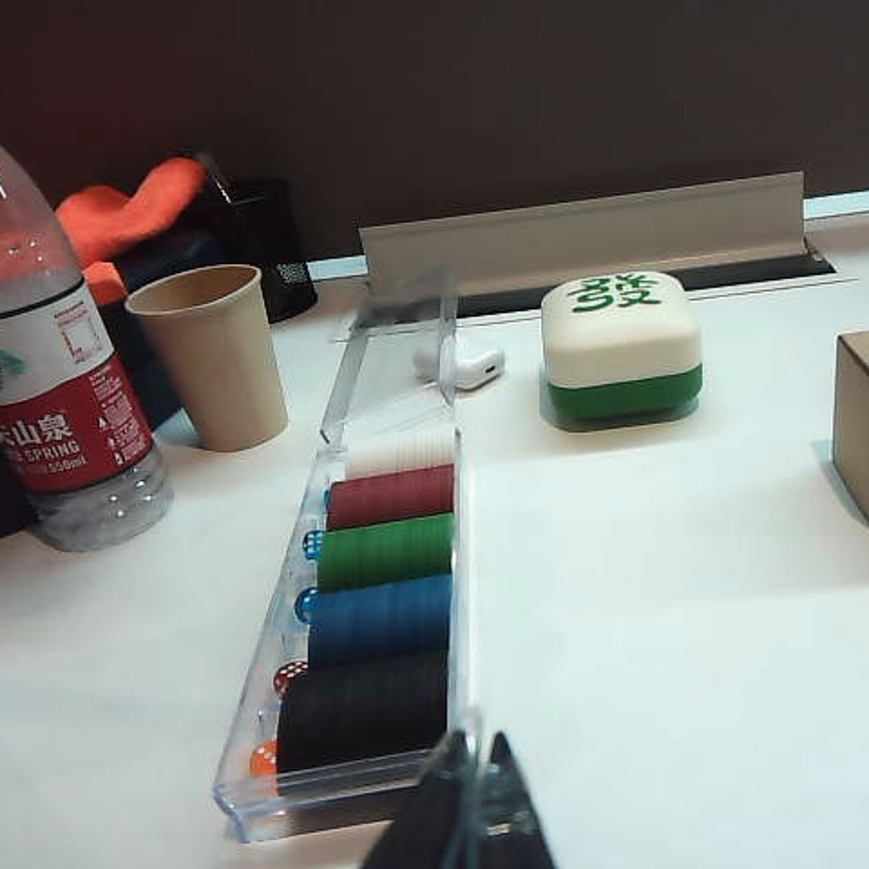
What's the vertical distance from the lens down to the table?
About 229 mm.
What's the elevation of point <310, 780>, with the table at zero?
About 25 mm.
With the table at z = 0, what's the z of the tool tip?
About 150 mm.
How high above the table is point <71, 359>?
About 98 mm.
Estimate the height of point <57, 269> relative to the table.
About 137 mm.
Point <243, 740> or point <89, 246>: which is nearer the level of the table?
Point <243, 740>.
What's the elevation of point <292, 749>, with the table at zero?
About 33 mm.
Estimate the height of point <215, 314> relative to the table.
About 85 mm.
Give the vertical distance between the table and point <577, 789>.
About 0 mm.
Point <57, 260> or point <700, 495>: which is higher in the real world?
Point <57, 260>.
